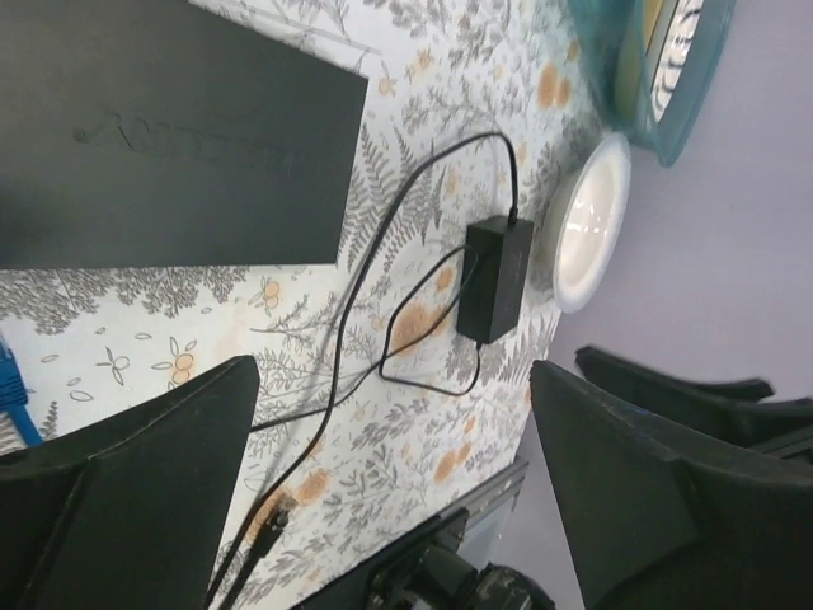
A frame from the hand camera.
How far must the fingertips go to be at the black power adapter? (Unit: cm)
Approximately 29.4 centimeters.

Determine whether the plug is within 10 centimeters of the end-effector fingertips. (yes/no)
no

